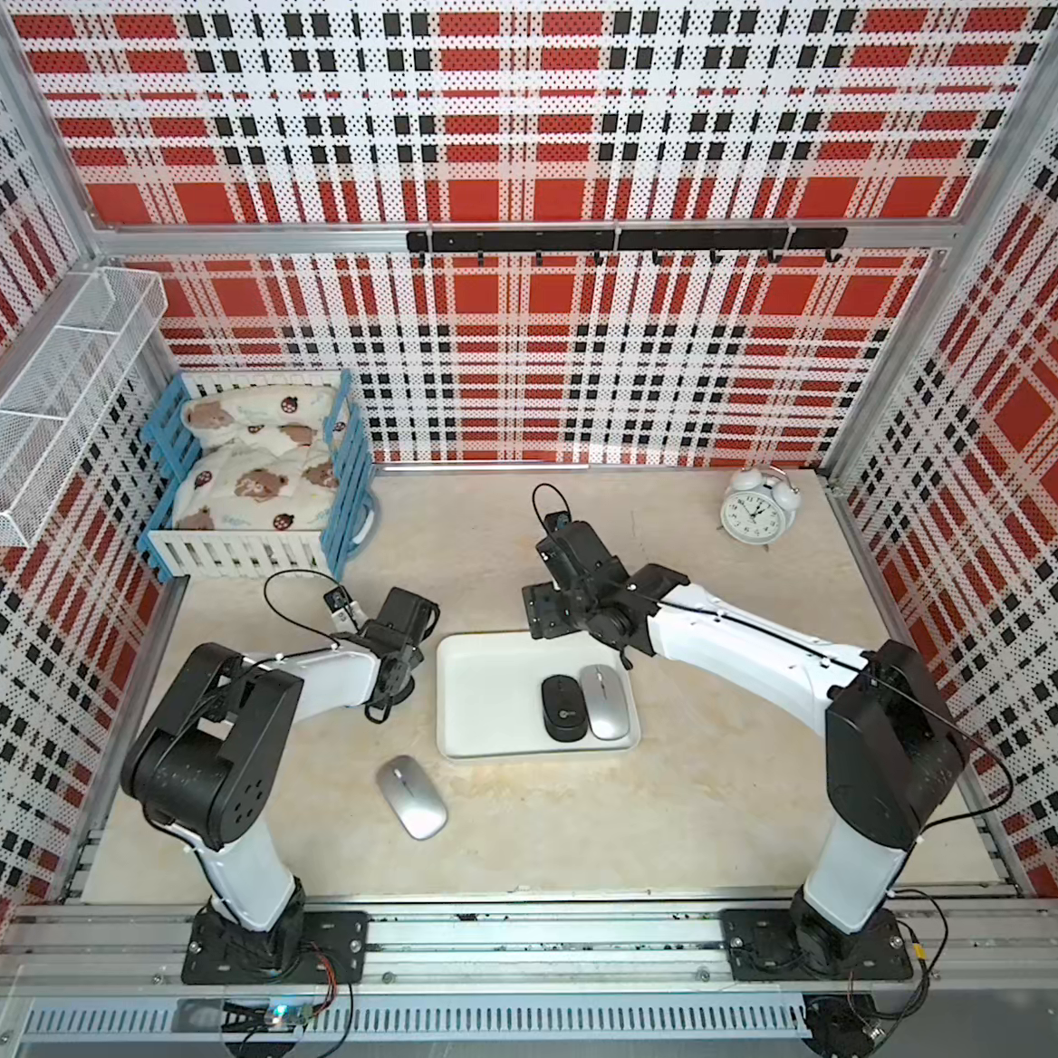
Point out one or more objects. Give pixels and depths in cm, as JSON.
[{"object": "white twin-bell alarm clock", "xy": [759, 508], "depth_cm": 106.5}, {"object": "bear print pillow", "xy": [297, 416], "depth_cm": 109.5}, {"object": "bear print blanket", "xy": [224, 485], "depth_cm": 108.8}, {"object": "blue white toy crib", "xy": [247, 473], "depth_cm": 109.1}]
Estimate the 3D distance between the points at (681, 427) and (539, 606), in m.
0.588
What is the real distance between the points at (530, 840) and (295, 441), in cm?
74.3
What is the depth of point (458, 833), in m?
0.833
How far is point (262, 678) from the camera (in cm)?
53.4
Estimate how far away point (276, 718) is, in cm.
49.4
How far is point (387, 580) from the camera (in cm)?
108.2
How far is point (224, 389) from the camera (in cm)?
112.4
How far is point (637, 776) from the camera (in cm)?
87.9
